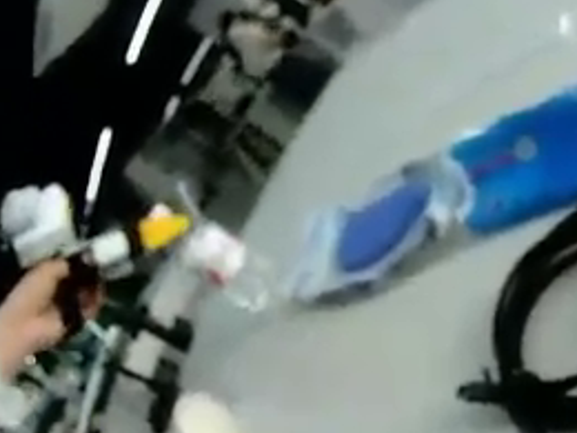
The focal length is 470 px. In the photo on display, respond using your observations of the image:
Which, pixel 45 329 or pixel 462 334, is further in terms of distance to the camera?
pixel 45 329

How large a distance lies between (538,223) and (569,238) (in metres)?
0.044

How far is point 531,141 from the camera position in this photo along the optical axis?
0.261 m

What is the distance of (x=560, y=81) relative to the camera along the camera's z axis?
0.307m

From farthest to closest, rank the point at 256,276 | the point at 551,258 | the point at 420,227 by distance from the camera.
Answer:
the point at 256,276 → the point at 420,227 → the point at 551,258

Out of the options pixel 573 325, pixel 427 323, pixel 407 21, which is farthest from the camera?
pixel 407 21

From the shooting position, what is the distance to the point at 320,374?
1.160 ft

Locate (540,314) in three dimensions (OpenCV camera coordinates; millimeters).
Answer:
(119, 45, 198)

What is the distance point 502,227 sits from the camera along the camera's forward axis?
0.260 metres

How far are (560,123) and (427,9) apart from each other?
737mm

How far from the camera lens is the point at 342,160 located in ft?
2.128

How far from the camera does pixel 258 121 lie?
4.154 metres

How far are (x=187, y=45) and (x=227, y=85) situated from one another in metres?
0.623

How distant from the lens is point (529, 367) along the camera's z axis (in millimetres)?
185

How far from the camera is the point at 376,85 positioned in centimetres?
77.7

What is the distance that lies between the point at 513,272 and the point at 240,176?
4.518 metres

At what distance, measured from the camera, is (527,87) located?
13.52 inches

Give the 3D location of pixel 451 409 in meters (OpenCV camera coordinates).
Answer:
(0.080, 0.098, 0.213)

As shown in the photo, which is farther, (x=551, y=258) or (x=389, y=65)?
(x=389, y=65)

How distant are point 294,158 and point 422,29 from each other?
14.13 inches

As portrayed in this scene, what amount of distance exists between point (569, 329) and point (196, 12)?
4481 mm

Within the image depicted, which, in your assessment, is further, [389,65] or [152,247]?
[389,65]

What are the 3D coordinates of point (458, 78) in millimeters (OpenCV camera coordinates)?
(174, -156, 478)
